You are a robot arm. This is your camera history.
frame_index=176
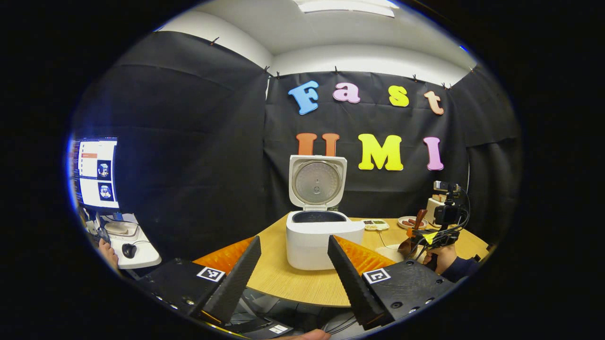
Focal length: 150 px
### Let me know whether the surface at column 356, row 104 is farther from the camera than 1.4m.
no

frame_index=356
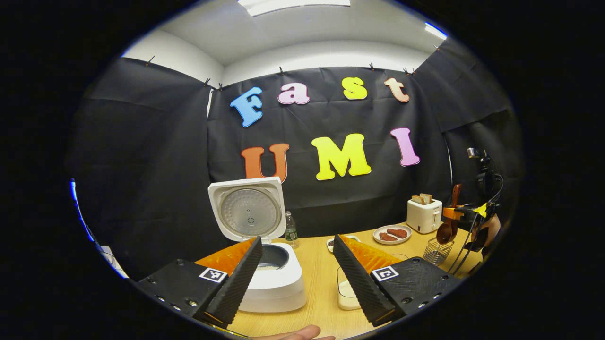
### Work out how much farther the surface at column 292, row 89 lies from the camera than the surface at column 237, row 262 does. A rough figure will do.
0.88m

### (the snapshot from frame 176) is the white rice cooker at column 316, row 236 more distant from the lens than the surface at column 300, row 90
no

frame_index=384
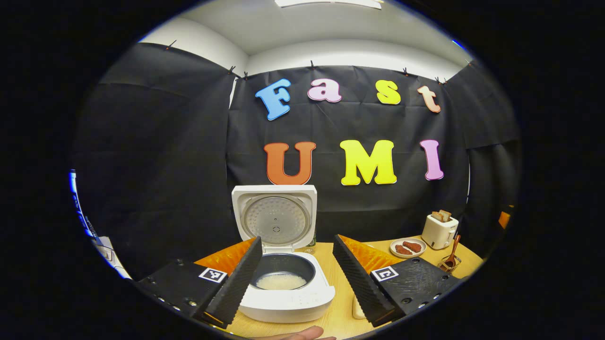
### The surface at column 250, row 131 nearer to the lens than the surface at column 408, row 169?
no

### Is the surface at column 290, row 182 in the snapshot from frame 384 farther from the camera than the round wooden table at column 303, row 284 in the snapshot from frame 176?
yes

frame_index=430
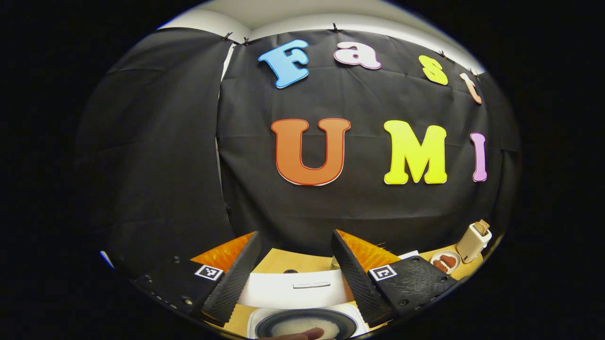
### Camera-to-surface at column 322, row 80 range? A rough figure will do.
0.55m

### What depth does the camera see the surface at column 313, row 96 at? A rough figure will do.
0.57m

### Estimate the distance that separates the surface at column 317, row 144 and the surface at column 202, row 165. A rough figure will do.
0.50m

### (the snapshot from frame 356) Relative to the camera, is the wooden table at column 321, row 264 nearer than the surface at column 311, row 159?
yes

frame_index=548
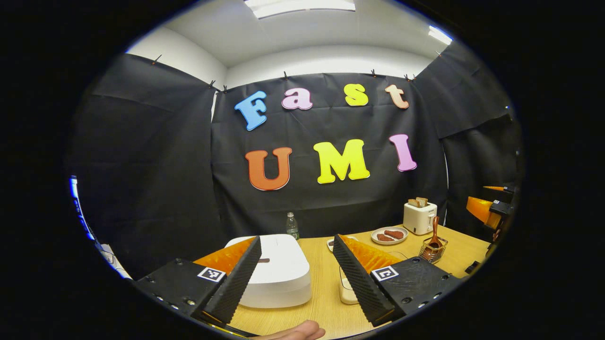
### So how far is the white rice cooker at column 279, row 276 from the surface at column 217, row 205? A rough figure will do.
0.87m

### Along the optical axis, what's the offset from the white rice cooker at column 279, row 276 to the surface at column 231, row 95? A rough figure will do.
0.79m

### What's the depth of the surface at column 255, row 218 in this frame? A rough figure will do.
0.93m

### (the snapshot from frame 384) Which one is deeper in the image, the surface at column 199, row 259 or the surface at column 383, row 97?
the surface at column 383, row 97

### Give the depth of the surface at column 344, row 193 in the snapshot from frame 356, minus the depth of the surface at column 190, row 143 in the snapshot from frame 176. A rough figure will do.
0.26m

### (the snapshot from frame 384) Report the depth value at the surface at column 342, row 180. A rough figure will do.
0.86m

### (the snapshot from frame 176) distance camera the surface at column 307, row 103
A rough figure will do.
1.10m

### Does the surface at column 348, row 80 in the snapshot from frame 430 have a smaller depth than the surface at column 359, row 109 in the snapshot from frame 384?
yes

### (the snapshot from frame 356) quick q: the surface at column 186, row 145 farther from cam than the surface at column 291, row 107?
no

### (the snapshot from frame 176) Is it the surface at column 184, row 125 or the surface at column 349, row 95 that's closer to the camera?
the surface at column 184, row 125

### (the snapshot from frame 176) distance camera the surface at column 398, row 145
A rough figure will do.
0.95m

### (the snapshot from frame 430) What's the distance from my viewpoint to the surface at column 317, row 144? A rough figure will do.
0.59m

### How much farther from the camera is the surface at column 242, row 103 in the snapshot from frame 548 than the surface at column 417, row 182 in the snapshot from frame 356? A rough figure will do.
0.19m

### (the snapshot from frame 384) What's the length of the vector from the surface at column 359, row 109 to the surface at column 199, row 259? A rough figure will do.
1.47m

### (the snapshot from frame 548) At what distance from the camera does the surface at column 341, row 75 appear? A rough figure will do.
0.99m

